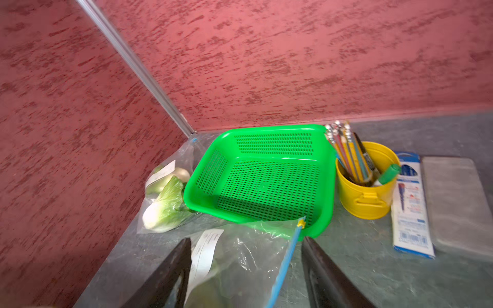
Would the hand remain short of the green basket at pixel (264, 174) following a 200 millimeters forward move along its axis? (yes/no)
yes
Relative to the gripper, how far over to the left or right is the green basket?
right 60 millimeters
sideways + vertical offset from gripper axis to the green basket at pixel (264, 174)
right 60 millimeters, down 205 millimeters
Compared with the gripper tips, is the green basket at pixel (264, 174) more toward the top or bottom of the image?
top
